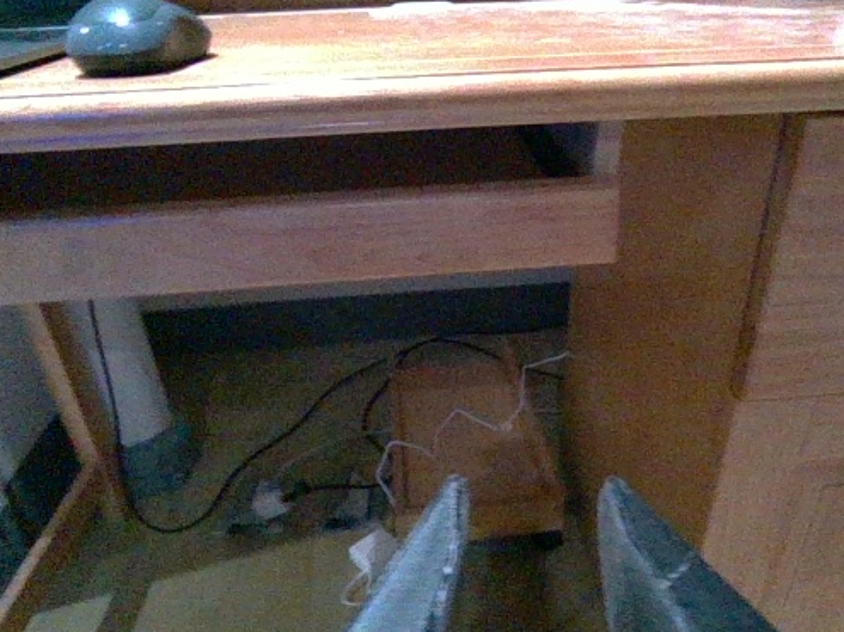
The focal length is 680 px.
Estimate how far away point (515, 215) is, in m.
0.36
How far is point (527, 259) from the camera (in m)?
0.37
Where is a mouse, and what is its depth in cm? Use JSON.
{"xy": [123, 34], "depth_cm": 36.9}
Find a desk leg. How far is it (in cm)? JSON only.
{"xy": [70, 375], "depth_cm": 98.5}
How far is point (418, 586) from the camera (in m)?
0.07
